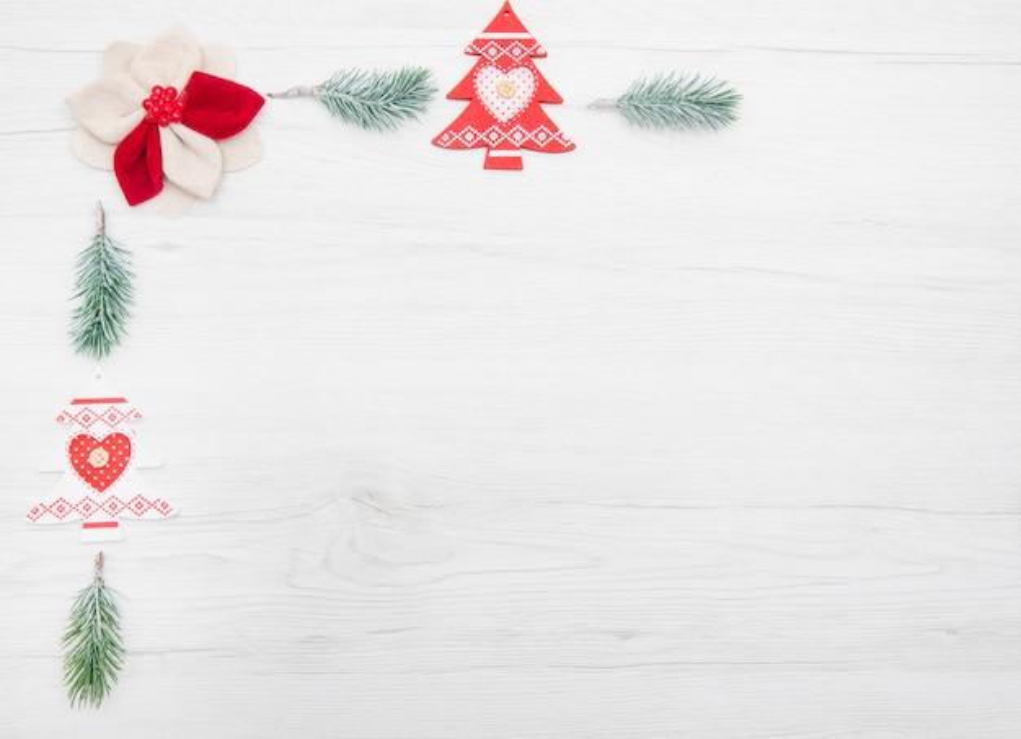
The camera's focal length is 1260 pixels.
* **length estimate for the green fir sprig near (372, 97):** 4 inches.
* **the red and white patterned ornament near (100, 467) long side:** 4 inches.
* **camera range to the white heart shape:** 29 inches.
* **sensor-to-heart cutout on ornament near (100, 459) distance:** 29 inches.
